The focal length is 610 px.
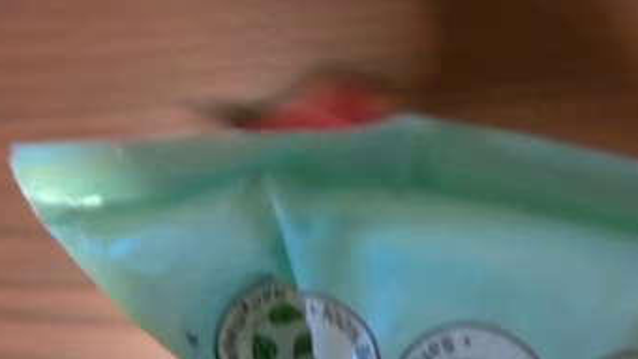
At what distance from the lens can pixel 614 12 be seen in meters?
0.158

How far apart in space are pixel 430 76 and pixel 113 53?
8.6 centimetres

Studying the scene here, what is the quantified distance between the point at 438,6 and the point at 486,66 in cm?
2.1

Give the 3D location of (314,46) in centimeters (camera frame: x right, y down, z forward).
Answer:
(-0.1, -3.6, 16.9)

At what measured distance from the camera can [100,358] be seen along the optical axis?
0.214m

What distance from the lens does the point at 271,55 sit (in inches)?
6.73

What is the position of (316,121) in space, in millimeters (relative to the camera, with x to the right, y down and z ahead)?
(0, -16, 176)

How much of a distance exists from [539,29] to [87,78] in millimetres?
124

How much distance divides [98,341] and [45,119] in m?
0.076

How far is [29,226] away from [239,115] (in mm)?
75

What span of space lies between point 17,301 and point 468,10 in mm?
166

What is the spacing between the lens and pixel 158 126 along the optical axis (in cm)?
18.2

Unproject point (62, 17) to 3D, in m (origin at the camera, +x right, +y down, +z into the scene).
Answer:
(-0.066, -0.042, 0.172)

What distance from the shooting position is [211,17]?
16.9cm

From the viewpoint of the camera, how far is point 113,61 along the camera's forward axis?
175 millimetres

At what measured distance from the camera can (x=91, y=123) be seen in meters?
0.182

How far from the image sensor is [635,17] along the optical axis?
0.518 ft

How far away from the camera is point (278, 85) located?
0.571 feet
